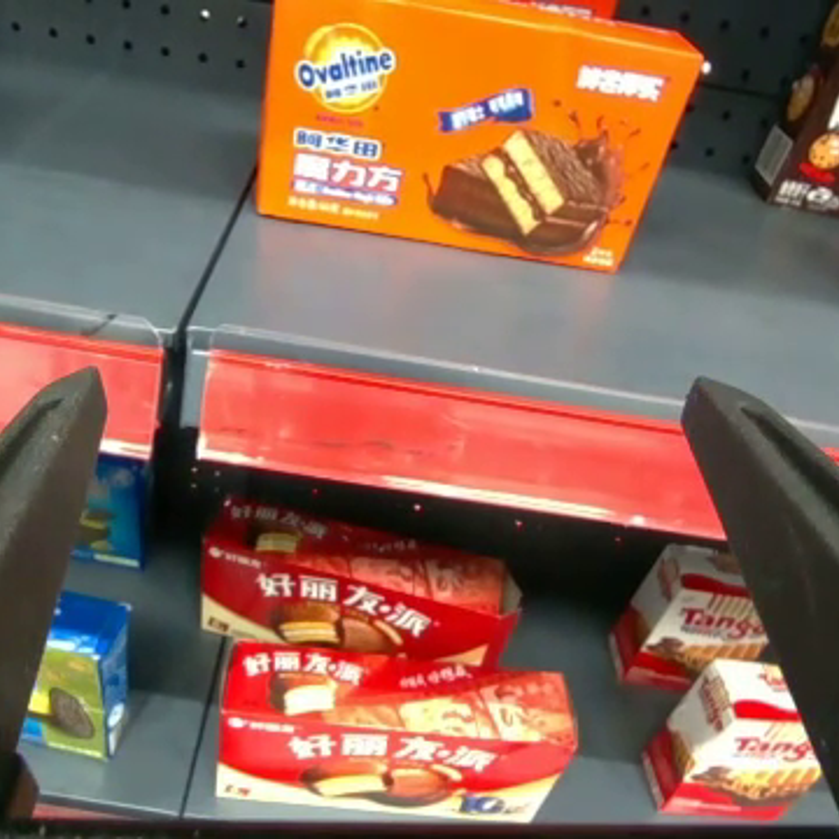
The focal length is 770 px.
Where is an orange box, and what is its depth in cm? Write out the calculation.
Position in the image: (478, 129)
Opposite edges: (266, 90), (664, 152)
Span in the image = sqrt((664 - 266)^2 + (152 - 90)^2) = 403 px
Real span: about 17.6 cm
Distance from the camera = focal length * real span / span in the image = 770 * 17.6 / 403 = 33.6 cm
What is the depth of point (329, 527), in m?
0.629
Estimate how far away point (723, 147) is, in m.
0.524
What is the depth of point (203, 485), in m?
0.746
